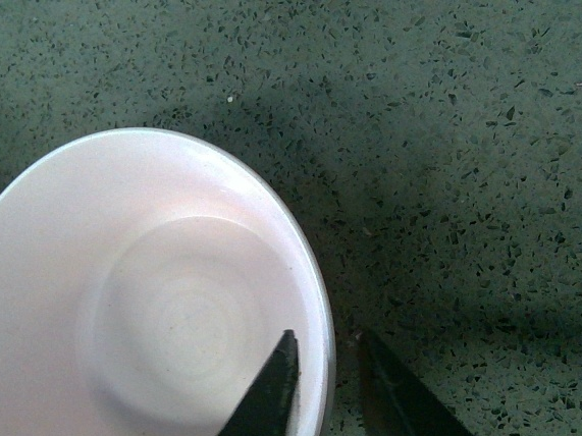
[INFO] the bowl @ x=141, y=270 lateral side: Left.
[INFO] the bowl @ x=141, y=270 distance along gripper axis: 4.6 centimeters.
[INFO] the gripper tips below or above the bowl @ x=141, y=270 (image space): Below.
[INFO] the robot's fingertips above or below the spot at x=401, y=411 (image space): Above.
